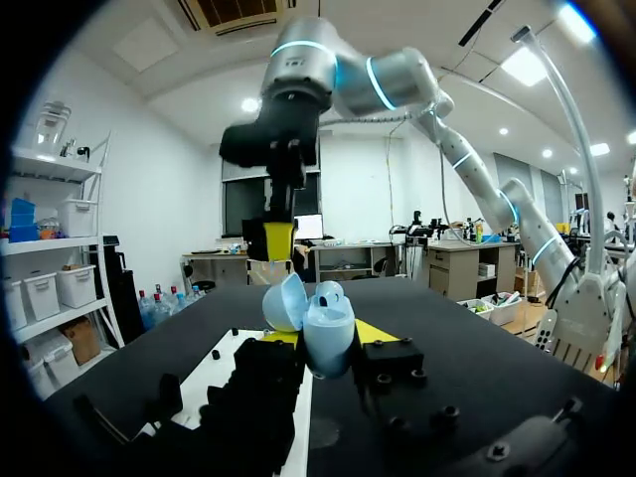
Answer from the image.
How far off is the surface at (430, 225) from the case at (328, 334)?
205.8 centimeters.

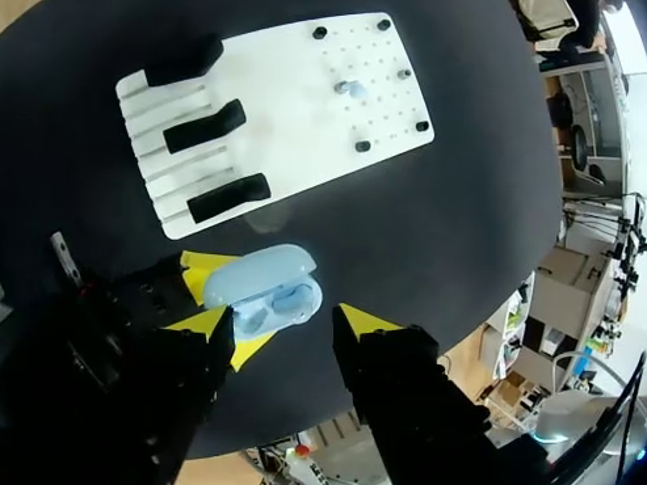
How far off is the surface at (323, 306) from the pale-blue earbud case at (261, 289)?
19.4 centimeters.

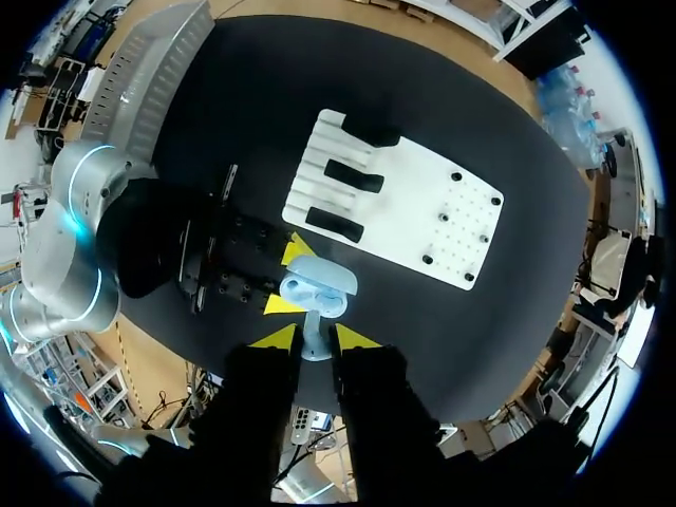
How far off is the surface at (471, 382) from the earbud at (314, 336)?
45.5 centimeters.

